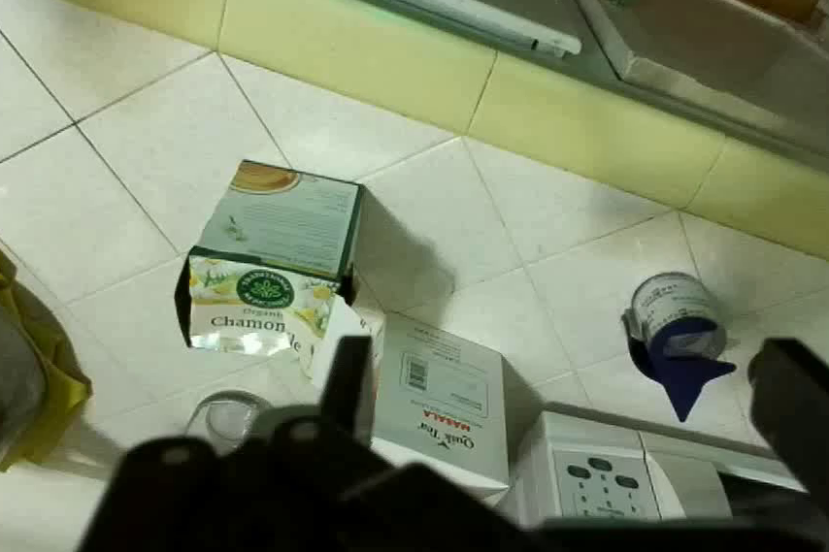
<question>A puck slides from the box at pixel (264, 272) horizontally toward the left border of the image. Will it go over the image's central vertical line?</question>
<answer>No</answer>
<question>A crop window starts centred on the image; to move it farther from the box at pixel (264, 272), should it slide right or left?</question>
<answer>Right</answer>
